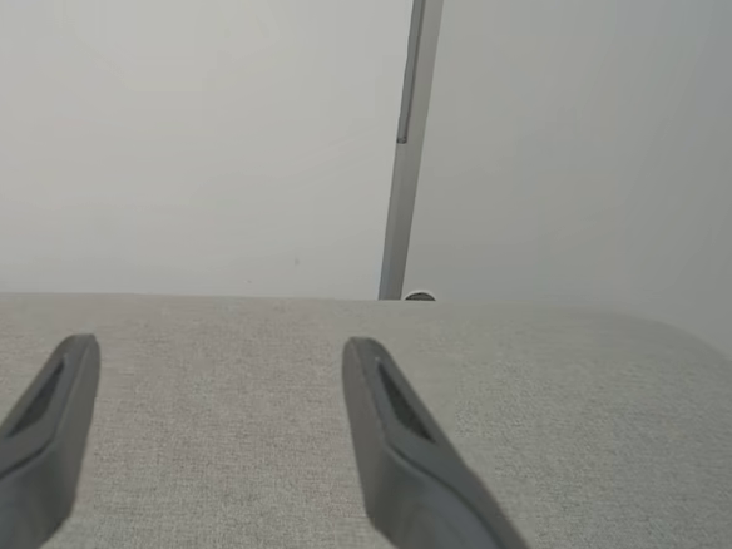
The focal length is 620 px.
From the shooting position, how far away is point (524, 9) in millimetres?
714

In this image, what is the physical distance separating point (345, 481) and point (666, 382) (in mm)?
257

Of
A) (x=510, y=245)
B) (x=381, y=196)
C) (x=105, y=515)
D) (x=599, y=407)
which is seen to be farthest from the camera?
(x=510, y=245)

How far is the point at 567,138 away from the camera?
779 mm

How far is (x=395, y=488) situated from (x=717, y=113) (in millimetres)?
826

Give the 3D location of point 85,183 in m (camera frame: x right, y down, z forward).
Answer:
(-0.315, -0.106, 0.658)

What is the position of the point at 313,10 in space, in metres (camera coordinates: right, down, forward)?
(-0.052, -0.264, 0.628)

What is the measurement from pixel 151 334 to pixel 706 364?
404 mm

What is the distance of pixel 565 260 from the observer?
844 mm

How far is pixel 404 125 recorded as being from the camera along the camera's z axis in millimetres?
711

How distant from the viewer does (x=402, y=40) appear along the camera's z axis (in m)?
0.65

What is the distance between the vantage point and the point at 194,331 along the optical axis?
0.43 m

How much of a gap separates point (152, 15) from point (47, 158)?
7.70 inches

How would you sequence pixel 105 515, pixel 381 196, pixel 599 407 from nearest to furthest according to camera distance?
pixel 105 515
pixel 599 407
pixel 381 196

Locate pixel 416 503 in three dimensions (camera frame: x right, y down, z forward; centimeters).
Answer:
(0.6, 2.9, 8.0)

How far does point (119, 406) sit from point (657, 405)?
1.075ft

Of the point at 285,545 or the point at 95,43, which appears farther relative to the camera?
the point at 95,43

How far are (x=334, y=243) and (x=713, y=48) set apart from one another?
1.479 feet

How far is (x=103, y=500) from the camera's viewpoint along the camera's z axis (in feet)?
0.88

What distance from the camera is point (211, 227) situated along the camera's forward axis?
701 millimetres

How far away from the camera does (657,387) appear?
1.479 ft

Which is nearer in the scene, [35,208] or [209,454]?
[209,454]

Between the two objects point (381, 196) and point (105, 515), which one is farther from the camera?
point (381, 196)
